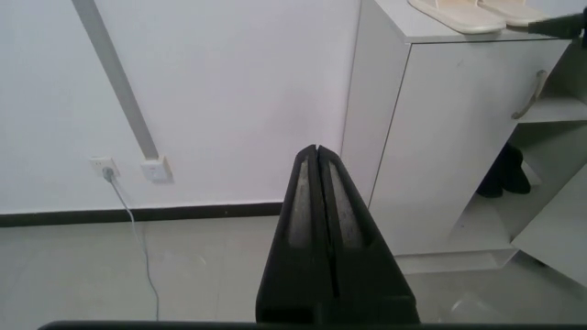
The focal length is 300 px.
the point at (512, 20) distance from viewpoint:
34 cm
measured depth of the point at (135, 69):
56 cm
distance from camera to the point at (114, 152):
69 cm
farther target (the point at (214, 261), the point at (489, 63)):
the point at (214, 261)
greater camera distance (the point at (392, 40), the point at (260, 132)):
the point at (260, 132)
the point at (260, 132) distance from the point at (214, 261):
37 cm
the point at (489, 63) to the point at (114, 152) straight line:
74 cm
